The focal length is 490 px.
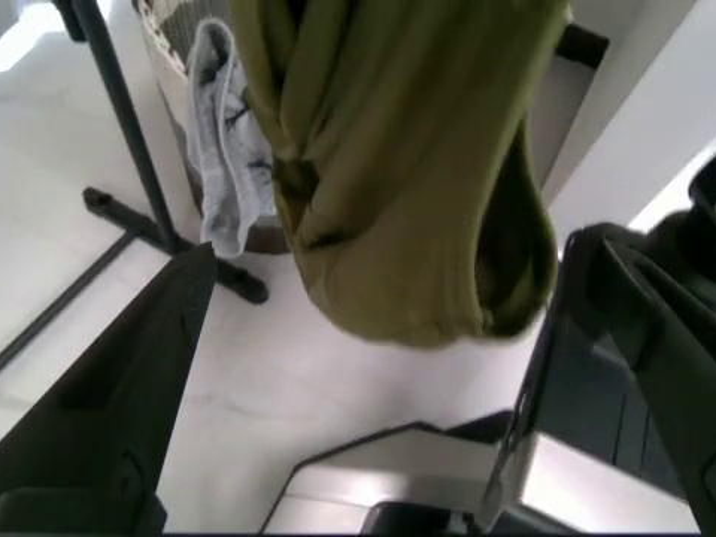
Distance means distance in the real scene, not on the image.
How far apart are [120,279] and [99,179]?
245 millimetres

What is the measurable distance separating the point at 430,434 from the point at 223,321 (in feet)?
1.43

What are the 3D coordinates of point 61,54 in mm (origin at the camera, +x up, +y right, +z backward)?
(497, -686, -1129)

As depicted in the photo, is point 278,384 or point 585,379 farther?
point 278,384

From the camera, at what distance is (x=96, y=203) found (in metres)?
0.90

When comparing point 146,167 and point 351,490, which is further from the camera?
point 146,167

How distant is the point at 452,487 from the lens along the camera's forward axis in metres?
0.53

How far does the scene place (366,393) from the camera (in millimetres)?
818

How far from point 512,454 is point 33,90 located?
1.21 m

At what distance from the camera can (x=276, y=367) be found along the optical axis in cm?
81.8

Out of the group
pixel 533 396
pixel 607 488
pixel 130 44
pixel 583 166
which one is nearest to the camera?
pixel 607 488

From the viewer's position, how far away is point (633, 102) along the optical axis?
26.04 inches

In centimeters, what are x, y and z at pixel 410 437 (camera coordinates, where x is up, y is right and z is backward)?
(-19.7, 6.3, -56.2)

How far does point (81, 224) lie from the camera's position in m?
0.91

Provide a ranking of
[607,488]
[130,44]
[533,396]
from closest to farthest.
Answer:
[607,488] → [533,396] → [130,44]

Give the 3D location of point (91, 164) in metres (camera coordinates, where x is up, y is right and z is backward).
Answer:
(0.209, -0.536, -0.984)

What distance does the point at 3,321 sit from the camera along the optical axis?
805 mm

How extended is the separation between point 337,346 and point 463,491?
14.64 inches

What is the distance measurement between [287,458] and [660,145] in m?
0.72

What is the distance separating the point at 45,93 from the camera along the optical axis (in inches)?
41.97

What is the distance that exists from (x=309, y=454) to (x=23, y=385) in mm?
459

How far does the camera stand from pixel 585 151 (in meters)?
0.76
